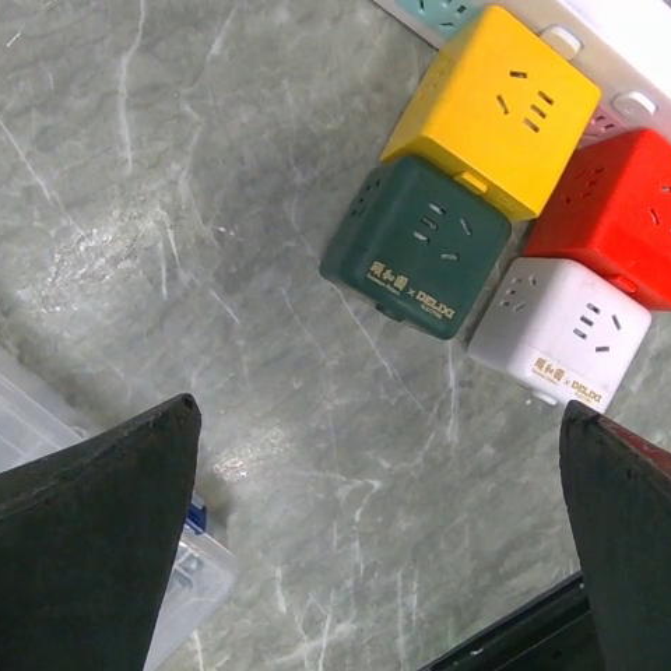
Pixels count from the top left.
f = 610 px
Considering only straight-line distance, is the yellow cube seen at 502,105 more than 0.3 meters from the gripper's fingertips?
No

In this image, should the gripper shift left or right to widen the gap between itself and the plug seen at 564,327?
left

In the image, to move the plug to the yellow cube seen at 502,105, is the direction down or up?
up

